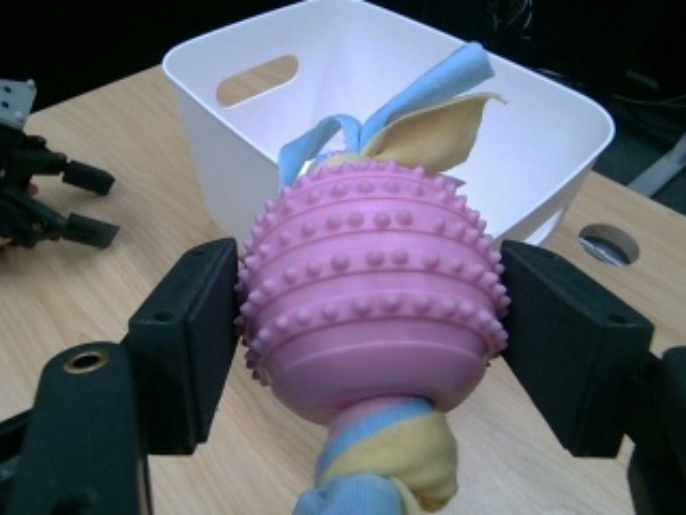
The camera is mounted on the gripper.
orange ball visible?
no
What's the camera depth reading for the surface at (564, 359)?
It's about 7.8cm away.
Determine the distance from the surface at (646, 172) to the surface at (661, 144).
It's about 25.0cm.
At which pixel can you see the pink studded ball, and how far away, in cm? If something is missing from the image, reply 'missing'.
(369, 307), 7.6cm
